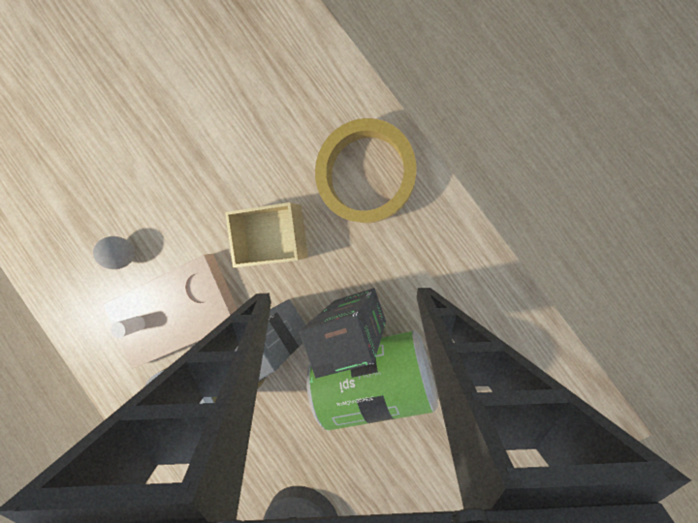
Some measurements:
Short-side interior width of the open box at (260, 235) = 0.052 m
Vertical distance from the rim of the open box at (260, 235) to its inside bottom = 0.031 m
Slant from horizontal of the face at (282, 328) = 90°
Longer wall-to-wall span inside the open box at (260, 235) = 0.066 m
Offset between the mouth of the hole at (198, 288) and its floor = 0.004 m
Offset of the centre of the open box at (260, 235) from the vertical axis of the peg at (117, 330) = 0.199 m
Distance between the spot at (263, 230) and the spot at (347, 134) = 0.138 m
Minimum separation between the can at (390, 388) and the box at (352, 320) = 0.005 m
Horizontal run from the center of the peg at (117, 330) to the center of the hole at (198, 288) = 0.095 m
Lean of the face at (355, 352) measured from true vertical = 90°
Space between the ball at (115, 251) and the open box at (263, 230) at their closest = 0.138 m
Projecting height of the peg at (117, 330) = 0.027 m
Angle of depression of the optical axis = 78°
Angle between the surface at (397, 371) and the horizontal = 27°
